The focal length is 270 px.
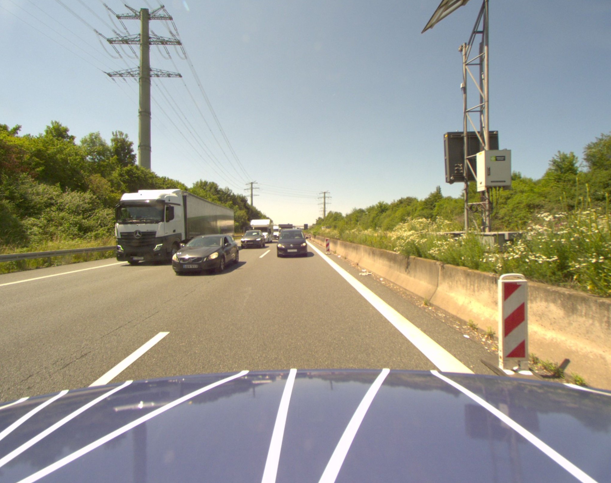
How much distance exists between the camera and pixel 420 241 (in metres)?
6.81

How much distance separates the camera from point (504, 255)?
14.7 feet

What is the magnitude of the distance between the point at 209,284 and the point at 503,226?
37612 millimetres

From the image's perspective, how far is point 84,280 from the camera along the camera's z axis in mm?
9810

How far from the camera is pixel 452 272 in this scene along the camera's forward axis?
518 cm

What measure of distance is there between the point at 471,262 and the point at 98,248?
21502 millimetres

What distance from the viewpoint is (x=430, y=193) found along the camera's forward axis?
59.6 m

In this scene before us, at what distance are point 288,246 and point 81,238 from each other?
16733 mm

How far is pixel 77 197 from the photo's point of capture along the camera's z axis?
77.0 ft

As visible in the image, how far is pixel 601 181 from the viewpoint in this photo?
25.2 m

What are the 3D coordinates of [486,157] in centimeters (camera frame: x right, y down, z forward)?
(371, -174, 579)

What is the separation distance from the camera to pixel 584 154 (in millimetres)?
30273

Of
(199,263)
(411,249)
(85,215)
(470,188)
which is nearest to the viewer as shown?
(470,188)

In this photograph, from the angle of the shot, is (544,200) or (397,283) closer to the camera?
(397,283)

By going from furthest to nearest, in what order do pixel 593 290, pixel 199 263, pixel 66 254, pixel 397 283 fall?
pixel 66 254 → pixel 199 263 → pixel 397 283 → pixel 593 290

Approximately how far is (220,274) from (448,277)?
25.6 ft

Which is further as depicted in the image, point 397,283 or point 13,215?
point 13,215

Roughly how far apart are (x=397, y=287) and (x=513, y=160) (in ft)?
11.8

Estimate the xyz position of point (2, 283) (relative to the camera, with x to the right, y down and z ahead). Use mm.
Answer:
(-10936, 1527, 9430)

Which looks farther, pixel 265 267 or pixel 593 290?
pixel 265 267

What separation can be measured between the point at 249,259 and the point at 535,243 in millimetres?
13420

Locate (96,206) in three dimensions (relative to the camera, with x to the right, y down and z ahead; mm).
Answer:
(-20166, -3384, 25335)

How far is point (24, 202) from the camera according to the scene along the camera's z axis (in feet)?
61.9
